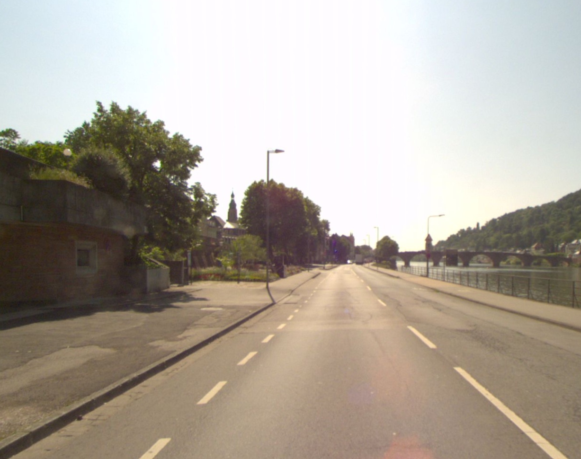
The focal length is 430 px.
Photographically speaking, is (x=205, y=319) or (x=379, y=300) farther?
(x=379, y=300)

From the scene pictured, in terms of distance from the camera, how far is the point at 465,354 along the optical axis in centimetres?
741

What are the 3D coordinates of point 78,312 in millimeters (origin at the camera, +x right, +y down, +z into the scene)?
(-6375, 2613, 13937)

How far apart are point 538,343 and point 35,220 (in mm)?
13697

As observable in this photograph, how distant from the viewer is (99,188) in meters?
16.2

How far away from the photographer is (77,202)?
45.9ft

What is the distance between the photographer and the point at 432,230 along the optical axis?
43093 millimetres

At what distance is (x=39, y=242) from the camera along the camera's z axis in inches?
575

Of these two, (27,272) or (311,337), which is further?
(27,272)

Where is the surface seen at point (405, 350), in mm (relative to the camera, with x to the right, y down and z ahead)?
(2239, 2319, 7866)

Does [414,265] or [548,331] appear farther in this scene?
[414,265]

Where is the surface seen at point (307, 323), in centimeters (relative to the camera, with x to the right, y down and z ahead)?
(57, 282, 1266)

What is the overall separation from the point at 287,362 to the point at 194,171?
47.6ft

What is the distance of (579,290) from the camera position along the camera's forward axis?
48.1 feet

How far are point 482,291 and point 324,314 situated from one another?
14.5 m

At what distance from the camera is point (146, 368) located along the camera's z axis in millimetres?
7251

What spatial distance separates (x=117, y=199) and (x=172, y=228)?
16.8ft

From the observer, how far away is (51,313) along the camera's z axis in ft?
44.3

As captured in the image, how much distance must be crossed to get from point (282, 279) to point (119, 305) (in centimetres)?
2087

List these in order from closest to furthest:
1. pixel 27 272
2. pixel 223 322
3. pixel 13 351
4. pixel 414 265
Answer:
pixel 13 351 < pixel 223 322 < pixel 27 272 < pixel 414 265

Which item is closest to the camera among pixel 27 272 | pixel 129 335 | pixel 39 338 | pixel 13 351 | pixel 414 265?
pixel 13 351

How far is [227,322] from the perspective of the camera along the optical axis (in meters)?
12.7

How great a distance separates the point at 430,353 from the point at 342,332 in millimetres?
3064
